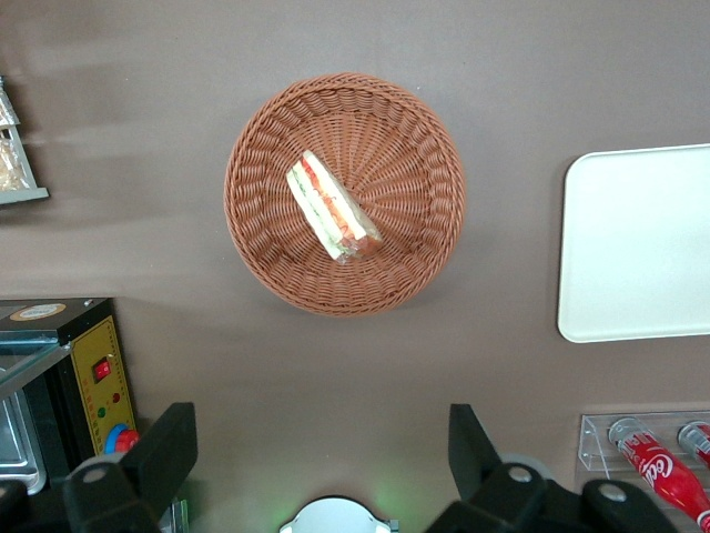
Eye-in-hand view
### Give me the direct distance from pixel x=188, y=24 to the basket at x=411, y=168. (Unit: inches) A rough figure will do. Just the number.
13

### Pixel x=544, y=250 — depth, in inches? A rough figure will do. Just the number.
23

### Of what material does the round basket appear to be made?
Woven wicker

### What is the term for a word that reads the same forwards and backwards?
A palindrome

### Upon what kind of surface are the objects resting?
A plain grey-brown surface

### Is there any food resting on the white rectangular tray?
No, none is visible

